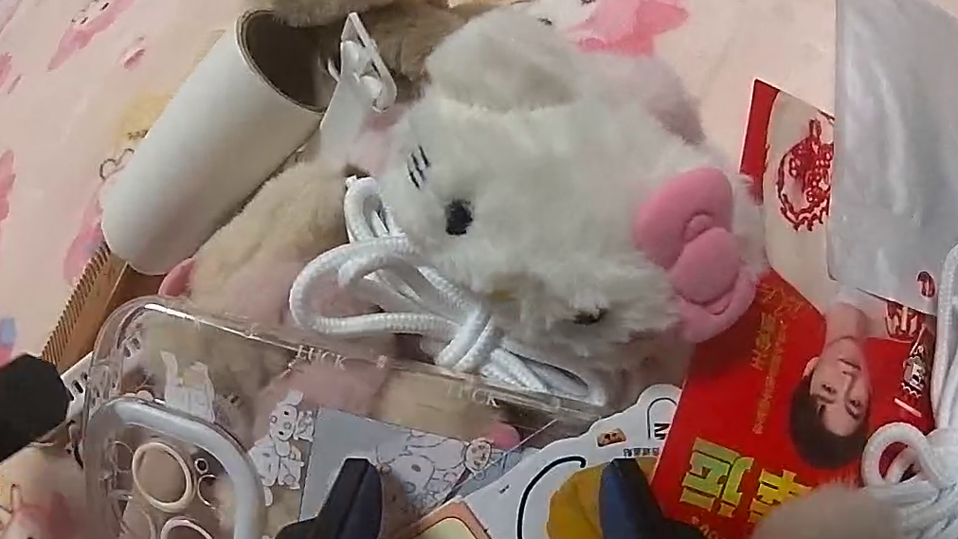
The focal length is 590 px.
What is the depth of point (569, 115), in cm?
9.0
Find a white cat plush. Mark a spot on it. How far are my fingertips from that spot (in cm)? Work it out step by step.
Where the fingertips would meet: pixel (492, 483), depth ~ 12.9 cm
White cat plush: pixel (546, 175), depth ~ 9.0 cm
Forward = object depth - fingertip depth = 9.0 - 12.9 = -3.9 cm
Right of the fingertips ~ 0.8 cm
Down from the fingertips ~ -6.0 cm
Distance = sqrt(forward**2 + right**2 + down**2) = sqrt((-3.9)**2 + 0.8**2 + (-6.0)**2) = 7.2 cm
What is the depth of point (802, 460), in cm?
11.1
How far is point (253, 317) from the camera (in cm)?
12.8
